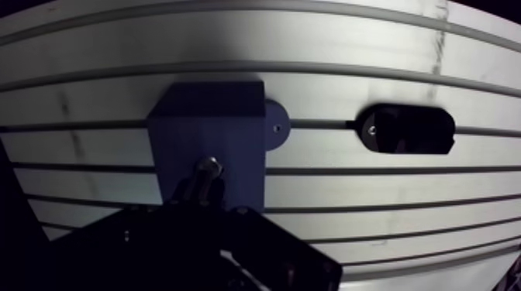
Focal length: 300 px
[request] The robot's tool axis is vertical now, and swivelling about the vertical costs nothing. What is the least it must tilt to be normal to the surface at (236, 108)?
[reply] 90°
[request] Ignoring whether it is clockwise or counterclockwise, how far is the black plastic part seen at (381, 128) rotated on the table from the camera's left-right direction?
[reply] 3°
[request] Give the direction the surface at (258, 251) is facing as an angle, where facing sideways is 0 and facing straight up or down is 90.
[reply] 33°
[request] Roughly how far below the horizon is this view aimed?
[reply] 60°
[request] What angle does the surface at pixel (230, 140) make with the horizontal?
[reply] 1°
